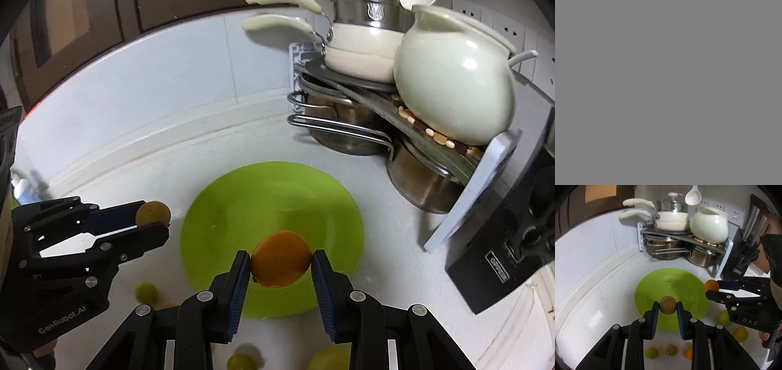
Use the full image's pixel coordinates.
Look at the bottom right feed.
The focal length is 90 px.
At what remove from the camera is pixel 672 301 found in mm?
118

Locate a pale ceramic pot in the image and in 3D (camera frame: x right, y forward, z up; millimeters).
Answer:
(709, 226), at (134, 212, 173)

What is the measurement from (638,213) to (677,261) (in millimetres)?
281

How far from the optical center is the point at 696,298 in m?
0.25

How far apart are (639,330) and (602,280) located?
0.34m

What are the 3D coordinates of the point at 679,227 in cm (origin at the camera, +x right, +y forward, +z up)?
(4.7, 30.2, 21.7)

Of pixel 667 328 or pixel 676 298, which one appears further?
pixel 676 298

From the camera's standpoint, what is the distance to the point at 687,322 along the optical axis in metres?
0.08

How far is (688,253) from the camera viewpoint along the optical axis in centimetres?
37.4

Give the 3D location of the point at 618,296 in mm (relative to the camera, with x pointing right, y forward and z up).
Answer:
(-161, 254, -48)

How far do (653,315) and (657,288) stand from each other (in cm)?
18.9

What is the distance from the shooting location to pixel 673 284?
293 millimetres

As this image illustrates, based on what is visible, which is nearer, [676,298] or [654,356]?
[654,356]

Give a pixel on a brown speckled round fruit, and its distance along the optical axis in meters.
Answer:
(667, 305), 0.112 meters

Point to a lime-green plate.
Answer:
(654,284)

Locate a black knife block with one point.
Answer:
(742, 253)

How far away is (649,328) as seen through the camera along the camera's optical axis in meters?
0.07

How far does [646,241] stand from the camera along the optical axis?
1.351 ft

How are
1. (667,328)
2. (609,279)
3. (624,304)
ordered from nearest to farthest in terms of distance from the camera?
1. (667,328)
2. (624,304)
3. (609,279)

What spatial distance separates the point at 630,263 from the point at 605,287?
0.542 ft

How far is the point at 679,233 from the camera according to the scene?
0.30 metres

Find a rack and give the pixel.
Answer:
(682,234)
